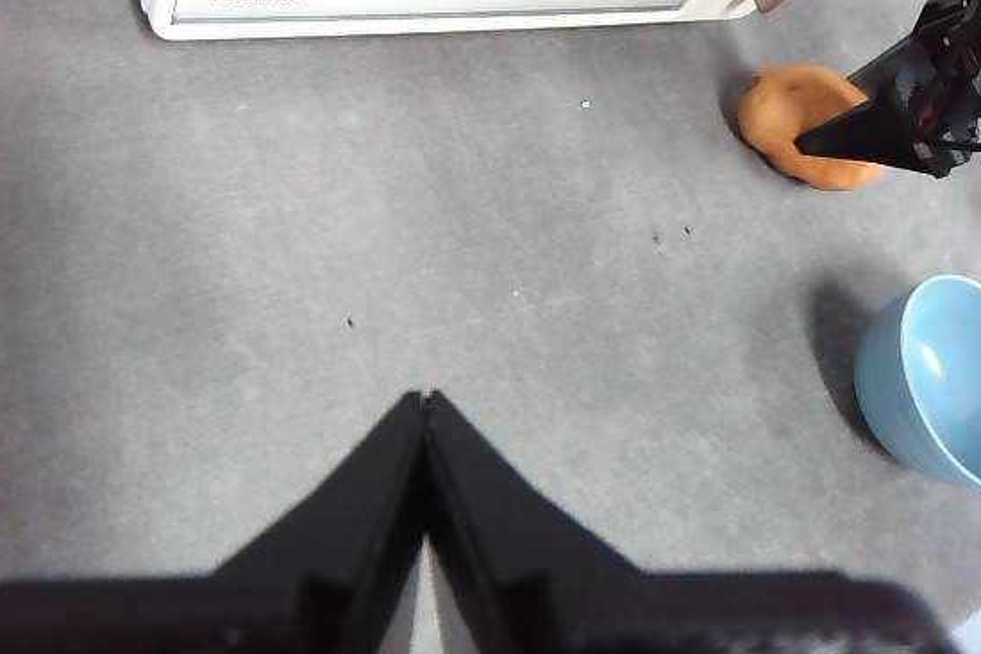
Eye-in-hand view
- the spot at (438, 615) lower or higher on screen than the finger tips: lower
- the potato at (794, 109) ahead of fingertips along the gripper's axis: 38.3 cm
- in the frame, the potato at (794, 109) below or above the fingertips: above
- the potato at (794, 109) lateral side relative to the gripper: right
